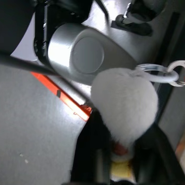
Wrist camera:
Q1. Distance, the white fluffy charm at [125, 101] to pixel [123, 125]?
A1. about 1.0cm

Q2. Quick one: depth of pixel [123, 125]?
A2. about 6.2cm

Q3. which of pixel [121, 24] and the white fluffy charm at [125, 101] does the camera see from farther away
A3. pixel [121, 24]

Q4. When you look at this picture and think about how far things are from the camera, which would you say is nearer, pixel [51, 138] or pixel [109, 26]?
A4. pixel [109, 26]

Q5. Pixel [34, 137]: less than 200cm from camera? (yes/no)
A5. yes

